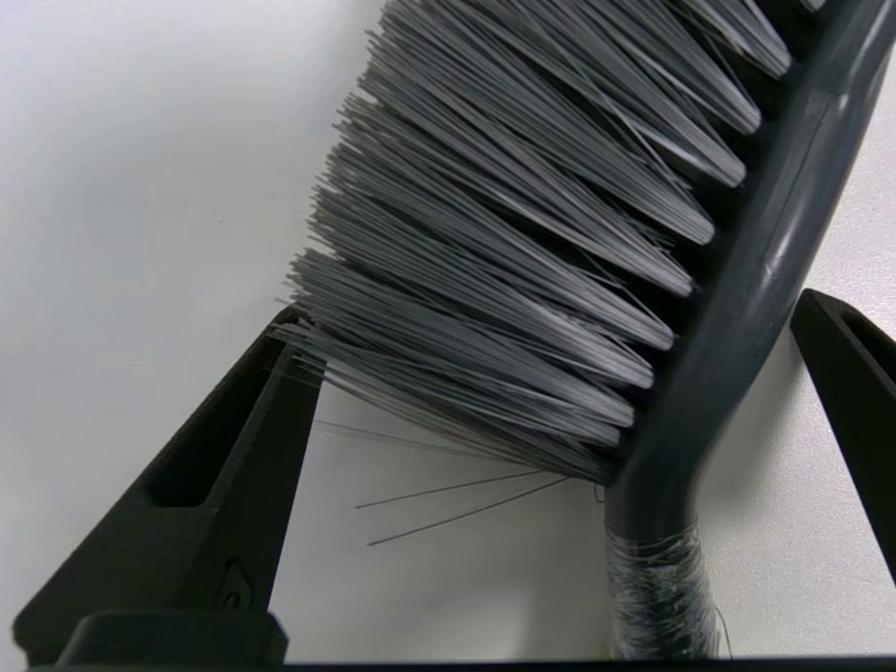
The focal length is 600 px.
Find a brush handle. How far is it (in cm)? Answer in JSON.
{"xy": [662, 600], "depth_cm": 9.7}
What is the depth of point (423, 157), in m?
0.081
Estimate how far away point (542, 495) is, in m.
0.133
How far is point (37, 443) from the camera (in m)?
0.138
